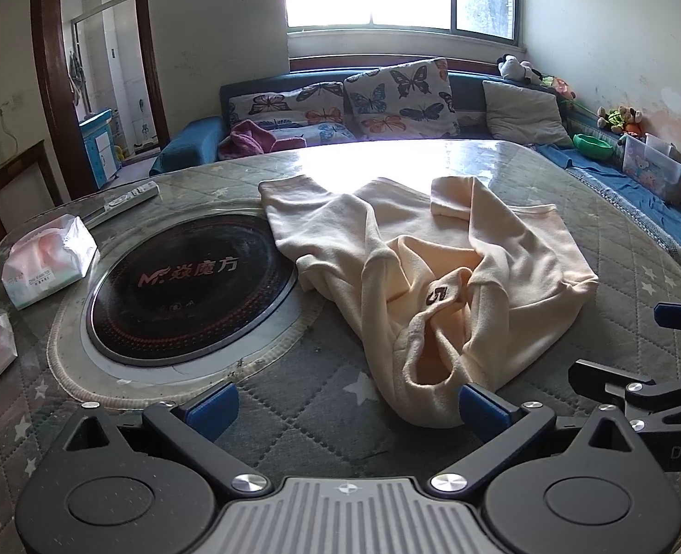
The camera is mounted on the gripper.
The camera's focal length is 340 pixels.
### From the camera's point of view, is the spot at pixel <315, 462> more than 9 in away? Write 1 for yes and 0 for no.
0

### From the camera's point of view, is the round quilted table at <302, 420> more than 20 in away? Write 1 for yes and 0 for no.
0

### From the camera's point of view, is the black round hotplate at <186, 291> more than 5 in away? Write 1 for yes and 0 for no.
1

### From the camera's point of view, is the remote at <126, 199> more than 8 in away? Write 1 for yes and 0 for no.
1

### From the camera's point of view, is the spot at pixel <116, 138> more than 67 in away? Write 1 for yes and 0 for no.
1

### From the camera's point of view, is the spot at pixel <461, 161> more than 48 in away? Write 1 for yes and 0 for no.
0

